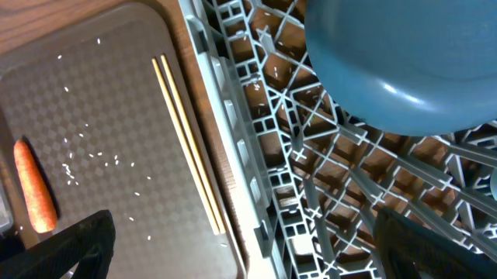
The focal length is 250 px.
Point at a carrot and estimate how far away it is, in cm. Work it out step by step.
Position in the image: (42, 213)
Endpoints: (24, 142), (46, 231)
Size in the image = √((46 - 24)² + (231 - 142)²) = 92 px
Real size ≈ 13.2 cm
Distance from the camera = focal length × real size / size in the image = 250 × 13.2 / 92 = 35.9 cm
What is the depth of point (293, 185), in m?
0.298
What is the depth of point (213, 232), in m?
0.342
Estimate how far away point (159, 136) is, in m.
0.330
